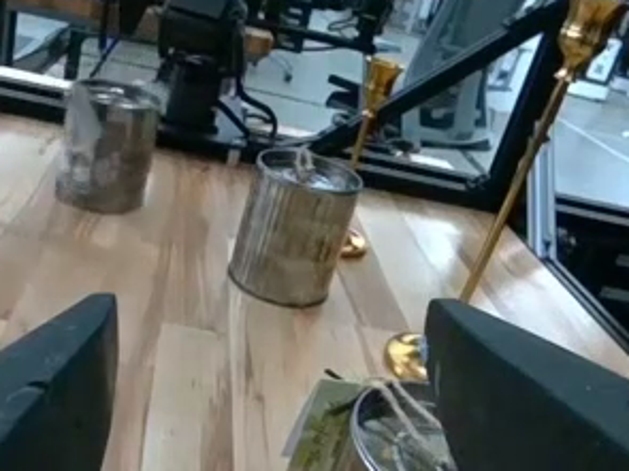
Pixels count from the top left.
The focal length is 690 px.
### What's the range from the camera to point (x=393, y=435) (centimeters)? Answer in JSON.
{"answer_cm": 24}

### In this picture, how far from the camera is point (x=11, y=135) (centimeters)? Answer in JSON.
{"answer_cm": 64}

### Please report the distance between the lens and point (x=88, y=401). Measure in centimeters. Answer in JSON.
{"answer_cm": 8}

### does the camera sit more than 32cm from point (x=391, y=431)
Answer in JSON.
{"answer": false}

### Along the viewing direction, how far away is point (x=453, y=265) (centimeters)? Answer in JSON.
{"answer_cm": 68}

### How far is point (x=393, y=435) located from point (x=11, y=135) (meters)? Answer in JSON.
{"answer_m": 0.54}

